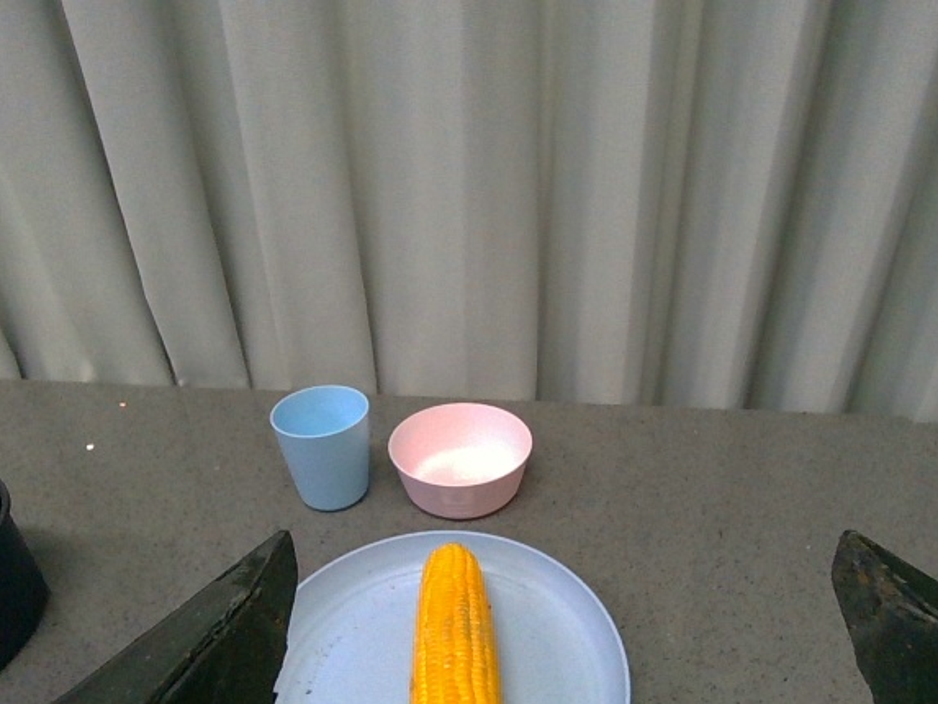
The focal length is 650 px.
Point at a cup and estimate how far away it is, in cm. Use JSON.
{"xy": [318, 454], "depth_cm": 50.6}
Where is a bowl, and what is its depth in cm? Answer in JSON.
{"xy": [459, 454], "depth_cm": 60.6}
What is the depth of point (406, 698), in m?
0.386
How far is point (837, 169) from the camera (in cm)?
58.2
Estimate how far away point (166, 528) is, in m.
0.532
